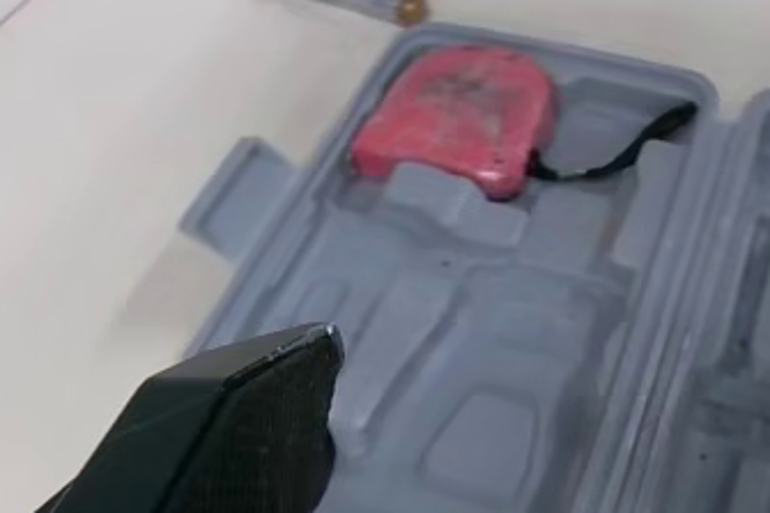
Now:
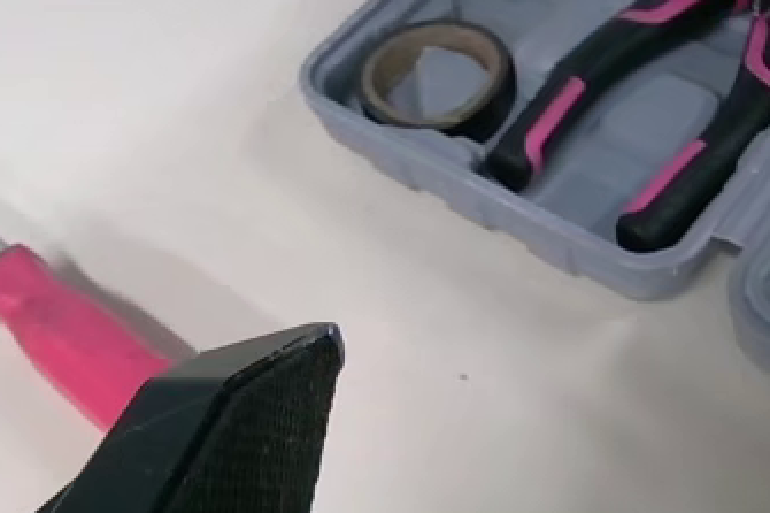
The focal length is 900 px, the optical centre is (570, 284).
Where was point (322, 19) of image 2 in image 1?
[116, 392]
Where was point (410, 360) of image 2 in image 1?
out of view
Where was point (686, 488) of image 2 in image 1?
out of view
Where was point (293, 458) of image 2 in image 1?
on the gripper
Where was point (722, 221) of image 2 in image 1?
out of view
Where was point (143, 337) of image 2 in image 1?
out of view
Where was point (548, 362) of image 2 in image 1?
out of view
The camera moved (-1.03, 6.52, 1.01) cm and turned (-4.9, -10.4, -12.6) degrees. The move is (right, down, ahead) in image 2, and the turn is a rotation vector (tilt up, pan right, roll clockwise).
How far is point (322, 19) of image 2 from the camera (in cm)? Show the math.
In image 1: (116, 392)
Lens distortion: small
With the camera's turn undone = (116, 392) rotated by (4.9, 10.4, 12.6) degrees = (302, 233)
Disparity in y = 233 - 19 = 214 px
Pixels from centre = 233 - 284 = -51 px
Depth = (focal length · move down - pixels from centre · move ahead) / disparity = (900 · 6.52 - (-51) · 1.01) / 214 = (5868 - (-51.51)) / 214 = 5919.51 / 214 = 27.7 cm
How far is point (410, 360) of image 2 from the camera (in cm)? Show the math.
In image 1: out of view, so can't triangulate
Depth by eye ≈ 20.4 cm
